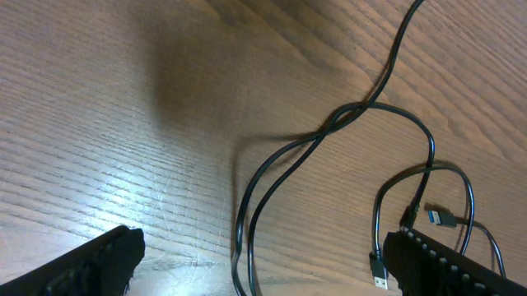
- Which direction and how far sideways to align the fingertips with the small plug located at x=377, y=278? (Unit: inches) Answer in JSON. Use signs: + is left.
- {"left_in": -4.5}
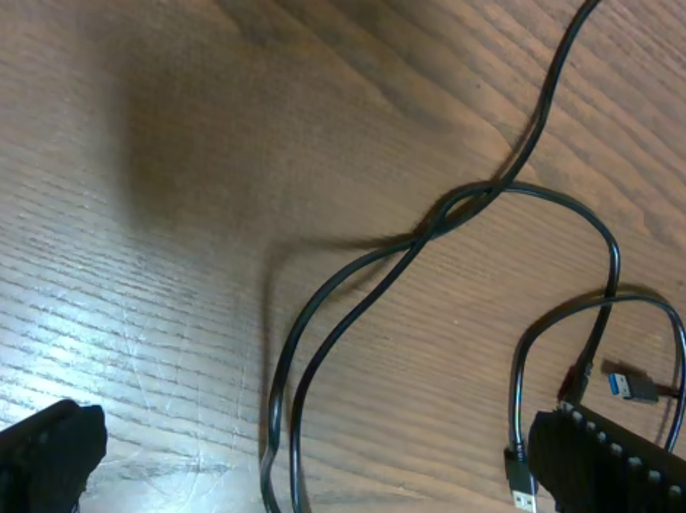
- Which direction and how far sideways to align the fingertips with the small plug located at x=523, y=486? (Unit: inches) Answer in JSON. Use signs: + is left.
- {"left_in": -4.6}
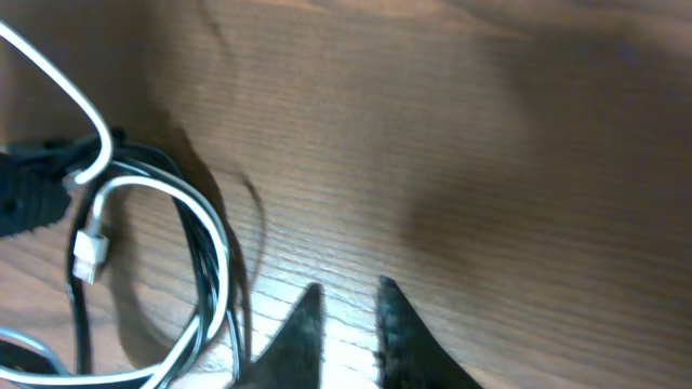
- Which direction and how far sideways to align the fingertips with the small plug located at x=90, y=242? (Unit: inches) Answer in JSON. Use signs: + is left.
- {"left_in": 5.3}
